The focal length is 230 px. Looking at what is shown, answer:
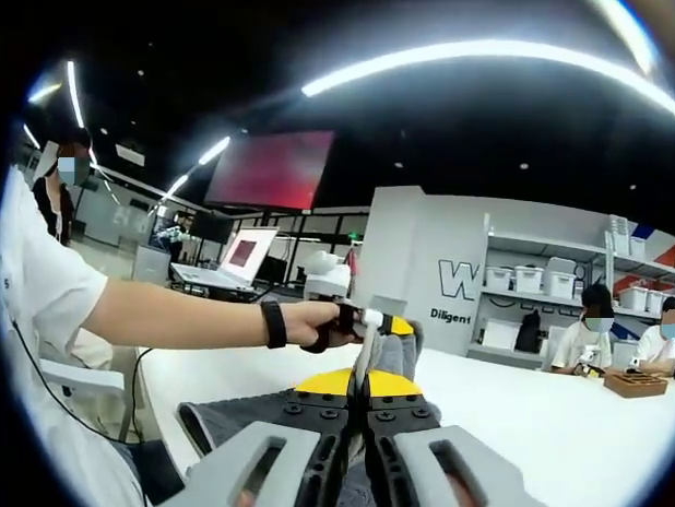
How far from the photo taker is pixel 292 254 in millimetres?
5093

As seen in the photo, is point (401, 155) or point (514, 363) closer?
point (514, 363)

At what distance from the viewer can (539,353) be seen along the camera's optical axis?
4.841 feet

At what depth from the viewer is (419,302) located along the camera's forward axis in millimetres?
2763

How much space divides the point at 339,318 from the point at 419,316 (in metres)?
2.690

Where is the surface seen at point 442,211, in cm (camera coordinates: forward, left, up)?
(289.4, -143.1, 58.9)

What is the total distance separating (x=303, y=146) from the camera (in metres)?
0.828

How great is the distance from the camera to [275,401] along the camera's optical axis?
0.290 meters

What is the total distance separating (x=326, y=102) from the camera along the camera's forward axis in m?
2.166

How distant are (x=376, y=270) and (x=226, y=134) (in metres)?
3.134

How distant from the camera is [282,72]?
1814 mm

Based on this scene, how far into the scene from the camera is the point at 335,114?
2.320 m

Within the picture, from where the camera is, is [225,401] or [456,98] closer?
[225,401]

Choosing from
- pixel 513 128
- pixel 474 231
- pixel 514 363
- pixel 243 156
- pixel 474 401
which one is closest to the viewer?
pixel 474 401

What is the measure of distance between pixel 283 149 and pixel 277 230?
0.338 meters

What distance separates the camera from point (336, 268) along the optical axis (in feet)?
1.193

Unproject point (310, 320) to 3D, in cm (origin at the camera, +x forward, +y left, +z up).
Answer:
(30.8, 3.7, -9.2)

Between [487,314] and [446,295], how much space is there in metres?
0.587

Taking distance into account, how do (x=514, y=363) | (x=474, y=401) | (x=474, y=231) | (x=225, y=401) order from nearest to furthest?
(x=225, y=401), (x=474, y=401), (x=514, y=363), (x=474, y=231)

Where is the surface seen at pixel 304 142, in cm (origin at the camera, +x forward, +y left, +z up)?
(83.3, 13.6, 43.8)

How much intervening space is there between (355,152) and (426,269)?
6.011 ft

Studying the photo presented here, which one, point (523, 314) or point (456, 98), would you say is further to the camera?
point (523, 314)

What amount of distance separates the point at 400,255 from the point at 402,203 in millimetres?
741
